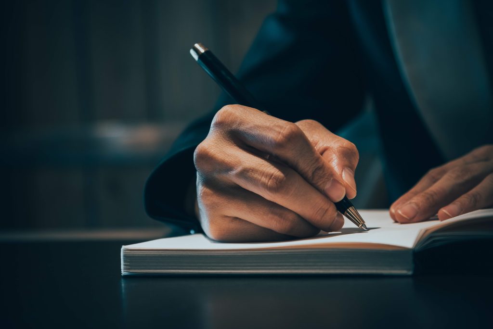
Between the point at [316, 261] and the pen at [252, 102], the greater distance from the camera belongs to the pen at [252, 102].
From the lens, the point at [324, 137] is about 36.0 centimeters away.
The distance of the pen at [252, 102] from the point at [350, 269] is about 11.8 centimeters.
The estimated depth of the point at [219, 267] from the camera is 30.8 centimeters.
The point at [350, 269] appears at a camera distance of 29.6 centimeters.
